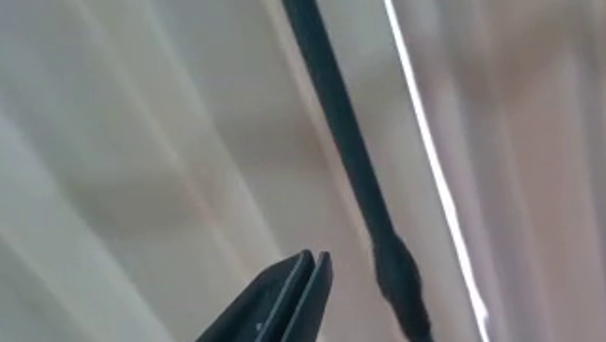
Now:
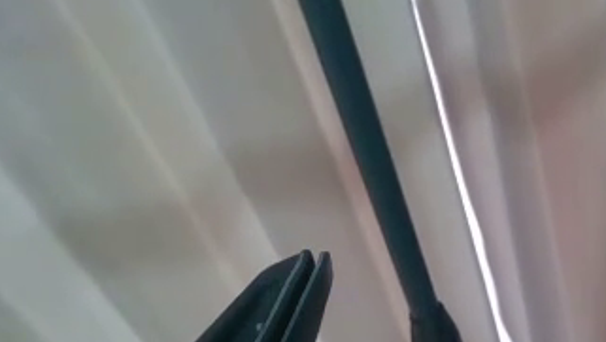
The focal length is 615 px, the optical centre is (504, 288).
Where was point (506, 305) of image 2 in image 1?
[479, 272]
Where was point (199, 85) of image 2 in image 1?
[192, 62]
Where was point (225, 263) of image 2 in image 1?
[217, 228]
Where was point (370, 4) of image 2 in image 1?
out of view
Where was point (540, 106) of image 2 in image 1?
[507, 85]
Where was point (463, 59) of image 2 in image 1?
[432, 40]
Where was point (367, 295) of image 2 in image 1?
[349, 261]
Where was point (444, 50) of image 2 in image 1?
[415, 31]
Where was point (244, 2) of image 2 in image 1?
out of view
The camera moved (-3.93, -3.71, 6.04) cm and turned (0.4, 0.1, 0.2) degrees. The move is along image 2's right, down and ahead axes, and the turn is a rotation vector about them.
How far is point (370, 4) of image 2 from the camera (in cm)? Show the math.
Match in image 1: out of view, so can't triangulate
Depth ≈ 55.7 cm
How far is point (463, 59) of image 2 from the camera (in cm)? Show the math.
Match in image 1: (432, 40)
Lens distortion: small
Without the rotation = (432, 40) rotated by (-0.4, -0.1, -0.2) degrees = (430, 45)
Shift in x = 430 - 463 = -33 px
Pixels from centre = 430 - 504 = -74 px
Depth = (focal length × move right - pixels from centre × move ahead) / shift = (615 × (-3.93) - (-74) × 6.04) / (-33) = (-2416.95 - (-446.96)) / (-33) = -1969.99 / (-33) = 59.7 cm
